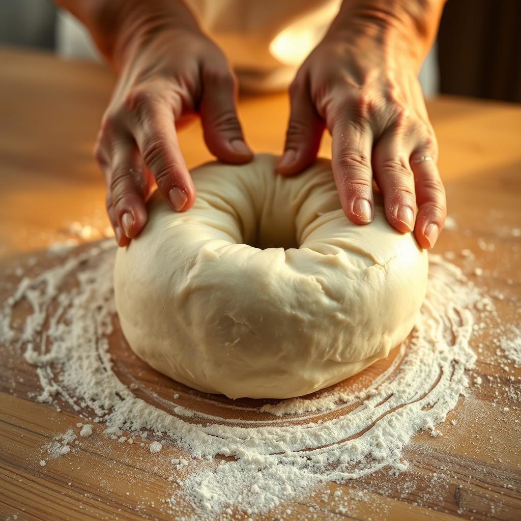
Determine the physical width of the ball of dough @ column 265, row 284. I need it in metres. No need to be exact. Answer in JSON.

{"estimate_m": 0.18}

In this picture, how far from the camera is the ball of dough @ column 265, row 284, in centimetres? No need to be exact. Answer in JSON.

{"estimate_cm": 54}

